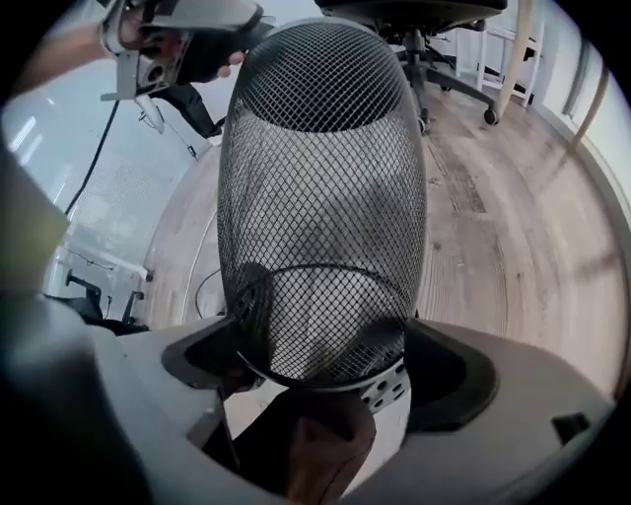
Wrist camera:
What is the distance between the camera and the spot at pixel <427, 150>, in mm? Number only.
331
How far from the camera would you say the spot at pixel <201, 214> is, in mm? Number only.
626
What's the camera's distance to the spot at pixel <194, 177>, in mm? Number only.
970
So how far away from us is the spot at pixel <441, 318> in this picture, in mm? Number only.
206
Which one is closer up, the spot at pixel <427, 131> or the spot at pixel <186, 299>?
spot at pixel <427, 131>
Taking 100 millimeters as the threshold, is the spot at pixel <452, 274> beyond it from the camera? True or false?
true
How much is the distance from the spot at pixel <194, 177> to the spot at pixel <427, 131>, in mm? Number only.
1541
